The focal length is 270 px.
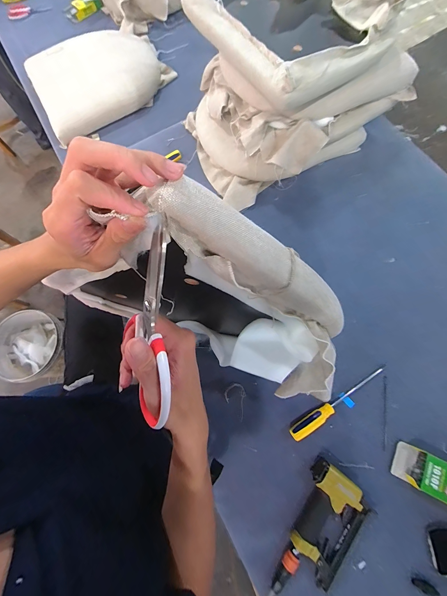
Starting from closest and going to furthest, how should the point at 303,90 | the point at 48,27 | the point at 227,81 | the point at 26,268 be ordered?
1. the point at 26,268
2. the point at 303,90
3. the point at 227,81
4. the point at 48,27

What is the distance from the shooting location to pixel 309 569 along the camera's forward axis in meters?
0.589

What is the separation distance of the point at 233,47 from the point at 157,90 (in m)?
0.474

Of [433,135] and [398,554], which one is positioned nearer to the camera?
[398,554]

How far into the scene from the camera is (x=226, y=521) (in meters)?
0.597

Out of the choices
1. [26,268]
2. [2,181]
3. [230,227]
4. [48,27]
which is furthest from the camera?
[2,181]

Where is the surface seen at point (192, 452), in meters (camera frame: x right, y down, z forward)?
(-0.032, 0.150, 0.268)

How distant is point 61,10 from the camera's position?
43.52 inches

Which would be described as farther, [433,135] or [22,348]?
[433,135]

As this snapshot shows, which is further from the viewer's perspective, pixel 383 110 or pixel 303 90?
pixel 383 110

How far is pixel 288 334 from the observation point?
1.336 ft

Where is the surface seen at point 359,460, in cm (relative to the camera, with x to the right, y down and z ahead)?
(30.7, 36.7, 64.5)

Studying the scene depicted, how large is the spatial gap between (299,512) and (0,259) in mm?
692

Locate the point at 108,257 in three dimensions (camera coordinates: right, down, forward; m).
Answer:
(-0.097, -0.035, 0.216)

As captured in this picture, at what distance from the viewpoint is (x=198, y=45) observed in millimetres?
1020

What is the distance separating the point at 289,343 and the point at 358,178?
0.707 meters

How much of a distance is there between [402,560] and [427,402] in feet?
1.115

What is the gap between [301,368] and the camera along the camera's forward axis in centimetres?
48.1

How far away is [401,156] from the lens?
34.00 inches

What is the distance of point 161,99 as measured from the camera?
966 millimetres

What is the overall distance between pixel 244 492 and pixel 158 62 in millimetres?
1415

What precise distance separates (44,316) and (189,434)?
4.203ft

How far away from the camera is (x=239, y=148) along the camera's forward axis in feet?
2.524
